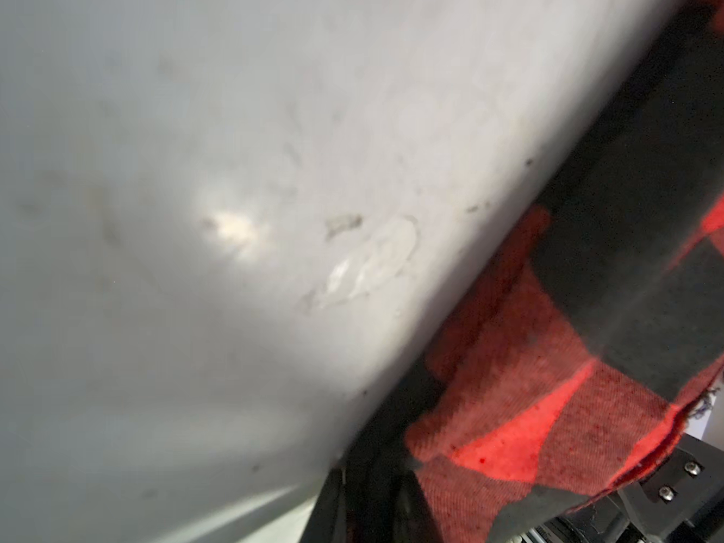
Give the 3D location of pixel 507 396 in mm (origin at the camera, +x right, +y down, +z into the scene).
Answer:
(31, 25, 76)

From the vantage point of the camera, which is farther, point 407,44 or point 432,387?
point 432,387

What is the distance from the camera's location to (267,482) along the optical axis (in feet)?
0.231

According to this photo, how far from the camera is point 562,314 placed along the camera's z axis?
6.7 cm

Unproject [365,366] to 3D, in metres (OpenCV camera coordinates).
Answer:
(0.001, 0.016, 0.068)

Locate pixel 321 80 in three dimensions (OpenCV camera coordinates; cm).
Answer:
(-0.3, -1.5, 3.1)

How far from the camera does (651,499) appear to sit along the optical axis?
216 mm

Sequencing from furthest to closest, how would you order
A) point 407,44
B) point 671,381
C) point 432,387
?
1. point 671,381
2. point 432,387
3. point 407,44

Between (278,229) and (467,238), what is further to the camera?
(467,238)

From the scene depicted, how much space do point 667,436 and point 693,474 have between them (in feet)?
0.478

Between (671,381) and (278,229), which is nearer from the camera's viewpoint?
(278,229)

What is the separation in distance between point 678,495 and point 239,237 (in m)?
0.300

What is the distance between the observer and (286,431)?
2.47 inches

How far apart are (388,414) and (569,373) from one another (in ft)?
0.134

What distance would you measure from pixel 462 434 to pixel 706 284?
3.03 inches

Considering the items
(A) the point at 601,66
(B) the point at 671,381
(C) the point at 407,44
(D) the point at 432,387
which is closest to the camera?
(C) the point at 407,44

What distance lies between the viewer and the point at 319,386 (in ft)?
0.200

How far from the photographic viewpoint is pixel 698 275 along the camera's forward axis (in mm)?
92

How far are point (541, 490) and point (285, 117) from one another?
12.3 centimetres

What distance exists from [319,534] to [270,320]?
5.0 cm

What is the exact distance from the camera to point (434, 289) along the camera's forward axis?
0.219ft

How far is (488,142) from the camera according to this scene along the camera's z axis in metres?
0.048

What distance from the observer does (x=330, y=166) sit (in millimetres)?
36
